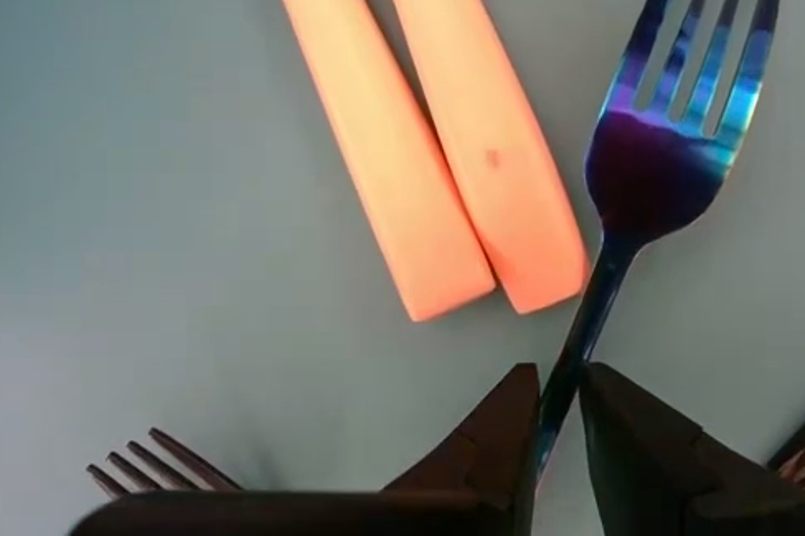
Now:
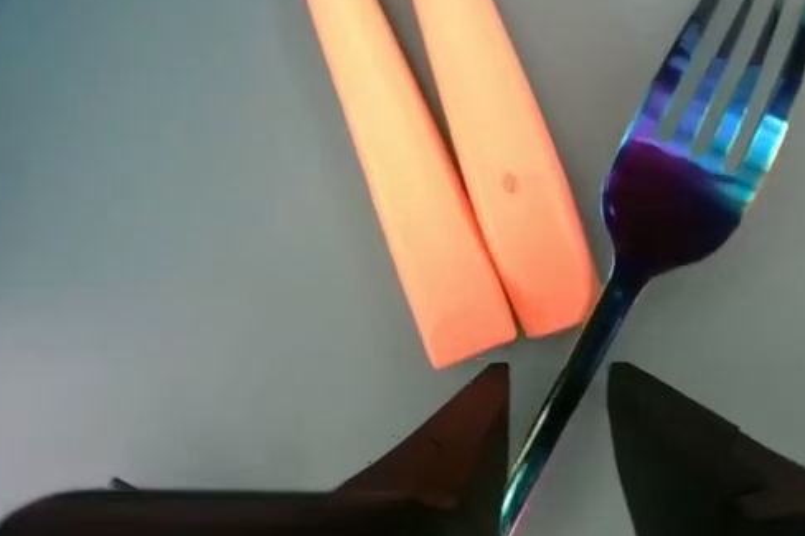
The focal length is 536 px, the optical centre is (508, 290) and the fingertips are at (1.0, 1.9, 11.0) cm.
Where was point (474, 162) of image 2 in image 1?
[455, 141]
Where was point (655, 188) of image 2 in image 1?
[637, 157]
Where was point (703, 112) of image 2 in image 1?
[678, 78]
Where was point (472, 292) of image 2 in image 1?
[451, 253]
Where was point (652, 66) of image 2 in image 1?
[628, 39]
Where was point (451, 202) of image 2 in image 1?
[433, 177]
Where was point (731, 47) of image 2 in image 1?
[700, 8]
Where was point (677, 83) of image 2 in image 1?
[650, 50]
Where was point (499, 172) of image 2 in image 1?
[481, 149]
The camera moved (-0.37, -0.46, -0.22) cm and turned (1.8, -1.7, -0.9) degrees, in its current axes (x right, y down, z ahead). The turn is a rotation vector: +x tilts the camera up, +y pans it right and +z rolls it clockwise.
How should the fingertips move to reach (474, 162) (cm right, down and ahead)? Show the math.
Same point in image 1: (455, 141)
Lens distortion: small
Corrected for the turn = (455, 141) rotated by (-1.8, 1.7, 0.9) degrees = (474, 159)
Parallax in y = 159 - 162 = -3 px, too small to triangulate
Estimated depth ≈ 10.9 cm
Right of the camera = (x - centre x) · depth / focal length = (474 - 508) · 10.9 / 536 = -0.7 cm
Down from the camera = (y - centre y) · depth / focal length = (162 - 290) · 10.9 / 536 = -2.6 cm
From the fingertips = (right, down, depth) - fingertips = (-0.7, -2.6, 10.9) - (1.0, 1.9, 11.0) = (-1.7, -4.5, -0.1) cm
Between the fingers? no
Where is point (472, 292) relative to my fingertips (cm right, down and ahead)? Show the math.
Same point in image 1: (451, 253)
Lens distortion: small
Corrected for the turn = (451, 253) rotated by (-1.8, 1.7, 0.9) degrees = (468, 269)
Parallax in y = 269 - 292 = -23 px
Pixels from centre = 269 - 290 = -21 px
Depth = (focal length · move down - pixels from centre · move ahead) / parallax = (536 · (-0.46) - (-21) · (-0.22)) / (-23) = (-246.56 - 4.62) / (-23) = -251.18 / (-23) = 10.9 cm
Right of the camera = (x - centre x) · depth / focal length = (472 - 508) · 10.9 / 536 = -0.7 cm
Down from the camera = (y - centre y) · depth / focal length = (292 - 290) · 10.9 / 536 = 0.0 cm
From the fingertips = (right, down, depth) - fingertips = (-0.7, 0.0, 10.9) - (1.0, 1.9, 11.0) = (-1.7, -1.9, -0.1) cm
Between the fingers? maybe
